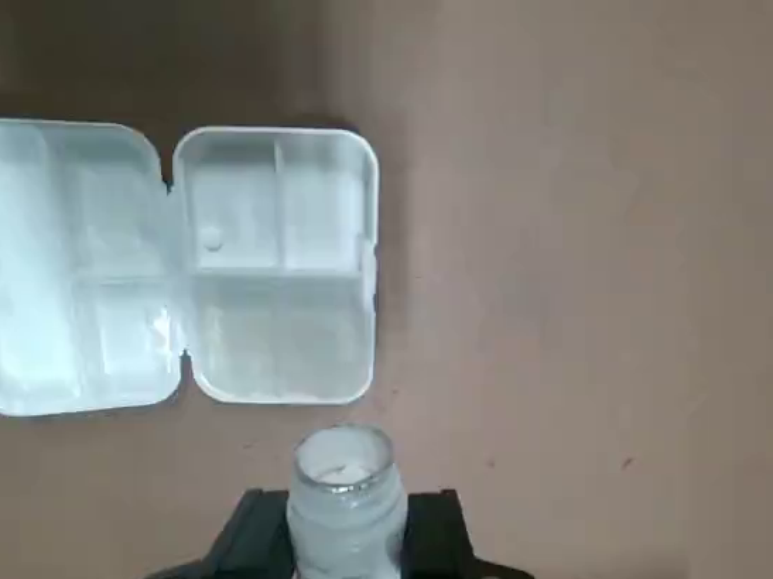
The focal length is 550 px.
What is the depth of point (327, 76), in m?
0.208
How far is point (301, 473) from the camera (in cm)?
11.9
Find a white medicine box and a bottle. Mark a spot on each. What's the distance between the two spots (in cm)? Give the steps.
White medicine box: at (85, 274), depth ≈ 20.8 cm
Bottle: at (348, 497), depth ≈ 11.4 cm
Offset across the image ≈ 12.2 cm
Depth offset = 20.8 − 11.4 = 9.4 cm
Distance = √(offset across the image² + depth offset²) = √(12.2² + 9.4²) = 15.4 cm
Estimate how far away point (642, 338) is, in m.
0.271
